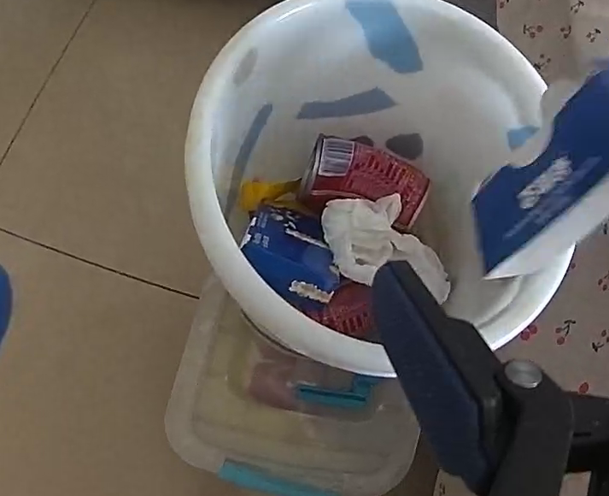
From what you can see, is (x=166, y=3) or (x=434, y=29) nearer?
(x=434, y=29)

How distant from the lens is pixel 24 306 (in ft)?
1.547

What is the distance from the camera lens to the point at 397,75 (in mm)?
302

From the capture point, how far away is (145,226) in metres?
0.520

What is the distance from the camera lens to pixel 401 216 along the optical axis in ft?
1.122

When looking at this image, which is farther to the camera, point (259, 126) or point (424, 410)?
point (259, 126)

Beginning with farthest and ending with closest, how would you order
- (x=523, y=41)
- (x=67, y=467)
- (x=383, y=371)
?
(x=67, y=467)
(x=523, y=41)
(x=383, y=371)

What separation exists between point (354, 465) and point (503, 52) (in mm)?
276

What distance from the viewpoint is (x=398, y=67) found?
29.5cm

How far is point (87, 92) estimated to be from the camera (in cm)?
56.1

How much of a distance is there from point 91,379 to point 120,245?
0.460 ft

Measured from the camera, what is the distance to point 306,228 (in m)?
0.336

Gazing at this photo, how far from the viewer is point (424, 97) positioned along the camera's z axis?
0.309 m

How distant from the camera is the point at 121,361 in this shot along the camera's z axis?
471 mm

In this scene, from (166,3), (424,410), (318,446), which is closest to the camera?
(424,410)

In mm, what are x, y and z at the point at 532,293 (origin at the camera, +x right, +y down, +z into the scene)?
(99, 24, 212)

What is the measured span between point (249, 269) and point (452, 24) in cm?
16.6

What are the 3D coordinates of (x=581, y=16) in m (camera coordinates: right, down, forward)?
(0.197, -0.140, 0.299)

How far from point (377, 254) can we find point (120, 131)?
36.5cm

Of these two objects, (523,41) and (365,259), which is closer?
(365,259)

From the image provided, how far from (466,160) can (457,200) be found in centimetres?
3.0

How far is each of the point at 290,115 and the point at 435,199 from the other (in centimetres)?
11.8

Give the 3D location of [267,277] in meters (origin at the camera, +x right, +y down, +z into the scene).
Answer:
(-0.020, 0.016, 0.288)
